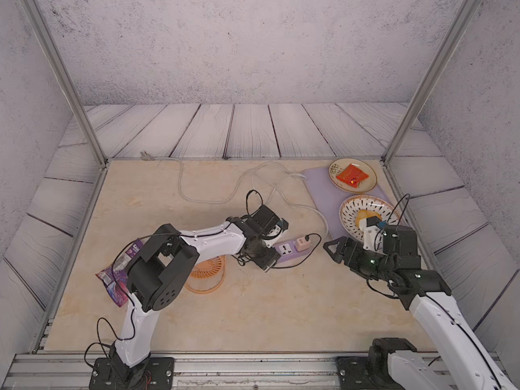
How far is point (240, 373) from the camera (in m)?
0.758
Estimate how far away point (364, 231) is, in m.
0.749
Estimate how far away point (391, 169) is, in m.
1.260
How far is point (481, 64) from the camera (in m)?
0.807
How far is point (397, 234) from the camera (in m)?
0.621
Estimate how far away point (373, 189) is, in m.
1.093
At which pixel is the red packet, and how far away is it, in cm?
(353, 174), 114.3 cm
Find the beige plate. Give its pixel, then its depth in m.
(365, 185), 1.126 m
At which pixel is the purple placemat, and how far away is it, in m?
(328, 198), 1.093 m
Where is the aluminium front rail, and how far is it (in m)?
(197, 374), 0.757 m
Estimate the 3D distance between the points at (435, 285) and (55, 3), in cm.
112.3
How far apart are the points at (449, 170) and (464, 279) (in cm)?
32.6
